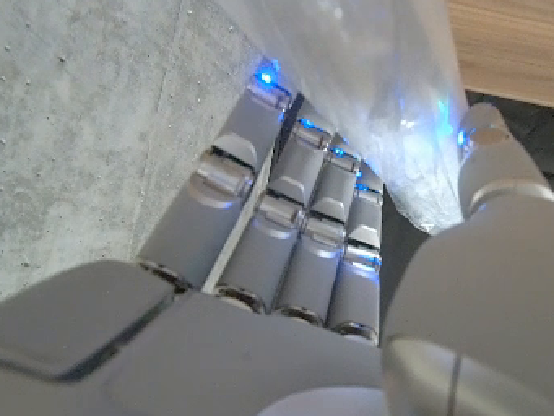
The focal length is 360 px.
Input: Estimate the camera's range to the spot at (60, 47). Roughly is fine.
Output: Around 38 cm.
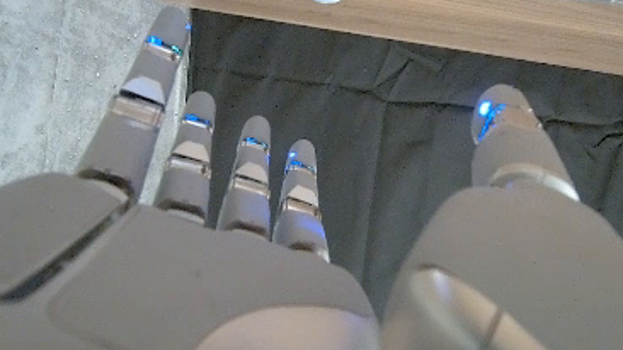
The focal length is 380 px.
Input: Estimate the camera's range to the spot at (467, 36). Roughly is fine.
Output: Around 46 cm.
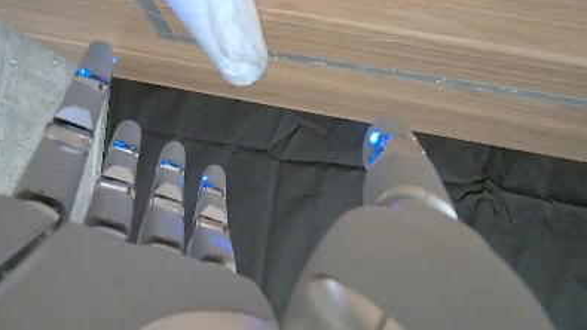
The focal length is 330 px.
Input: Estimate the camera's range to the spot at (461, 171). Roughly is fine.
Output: Around 72 cm.
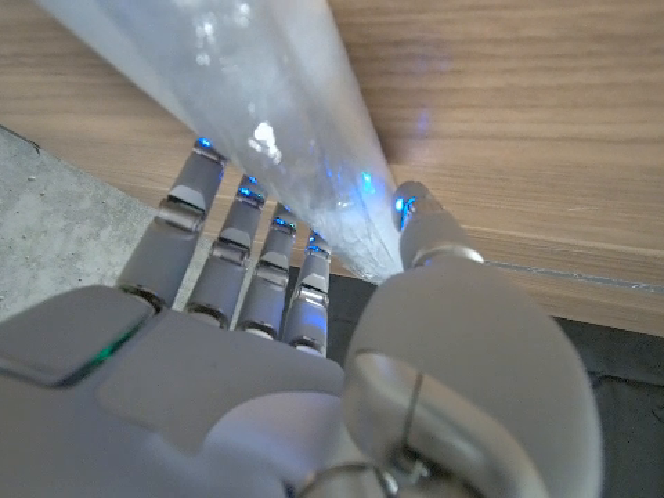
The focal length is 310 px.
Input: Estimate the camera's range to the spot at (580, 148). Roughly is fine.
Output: Around 11 cm.
